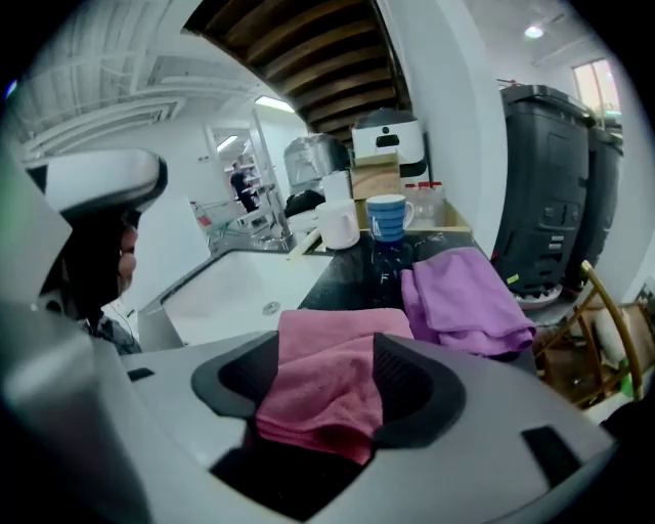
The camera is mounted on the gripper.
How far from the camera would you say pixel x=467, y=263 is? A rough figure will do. The camera is 16 centimeters from pixel x=467, y=263.
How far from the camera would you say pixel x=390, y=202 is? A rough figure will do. The camera is 24 centimeters from pixel x=390, y=202.
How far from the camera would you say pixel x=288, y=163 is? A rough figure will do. The camera is 137 centimeters from pixel x=288, y=163.
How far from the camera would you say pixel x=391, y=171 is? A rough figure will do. The camera is 82 centimeters from pixel x=391, y=171.
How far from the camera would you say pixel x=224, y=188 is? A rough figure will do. The camera is 209 centimeters from pixel x=224, y=188.
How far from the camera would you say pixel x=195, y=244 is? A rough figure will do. The camera is 44 centimeters from pixel x=195, y=244.
